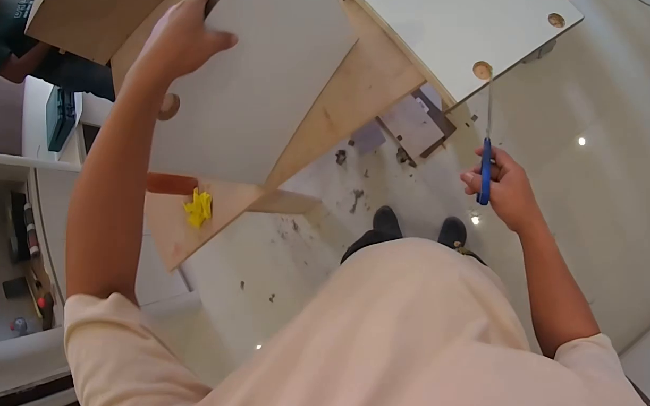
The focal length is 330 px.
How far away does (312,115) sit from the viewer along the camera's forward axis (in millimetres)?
635

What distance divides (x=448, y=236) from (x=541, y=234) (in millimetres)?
905

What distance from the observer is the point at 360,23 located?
60.8 centimetres

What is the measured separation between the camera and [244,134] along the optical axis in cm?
96.6

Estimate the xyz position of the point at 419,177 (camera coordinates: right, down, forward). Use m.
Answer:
(0.388, -0.104, 1.314)

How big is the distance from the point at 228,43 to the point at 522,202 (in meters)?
0.421

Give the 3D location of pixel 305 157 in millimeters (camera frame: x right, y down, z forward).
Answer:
(-39, -89, 641)

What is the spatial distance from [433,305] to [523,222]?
19.4cm

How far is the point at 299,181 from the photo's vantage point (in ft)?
4.843

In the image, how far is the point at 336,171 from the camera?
1434 mm

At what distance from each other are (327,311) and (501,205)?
0.895 feet

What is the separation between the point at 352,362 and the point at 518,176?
0.335 metres

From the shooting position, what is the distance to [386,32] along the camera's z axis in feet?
1.912

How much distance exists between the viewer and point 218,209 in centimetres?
71.2

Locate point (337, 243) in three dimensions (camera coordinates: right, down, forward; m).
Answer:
(0.052, 0.180, 1.451)

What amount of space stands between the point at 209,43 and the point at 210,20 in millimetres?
1004

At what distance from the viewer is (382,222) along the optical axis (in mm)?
1311

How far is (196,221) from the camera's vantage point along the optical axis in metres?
0.726
